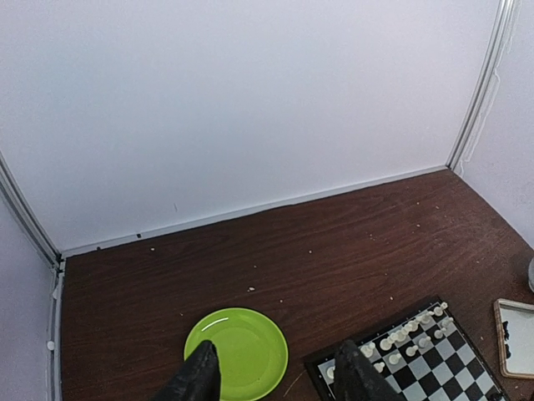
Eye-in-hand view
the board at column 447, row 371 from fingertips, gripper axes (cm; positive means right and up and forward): [+27, -29, +14]
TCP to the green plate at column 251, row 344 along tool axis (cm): 21
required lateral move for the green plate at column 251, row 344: left
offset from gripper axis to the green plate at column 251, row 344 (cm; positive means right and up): [-4, -26]
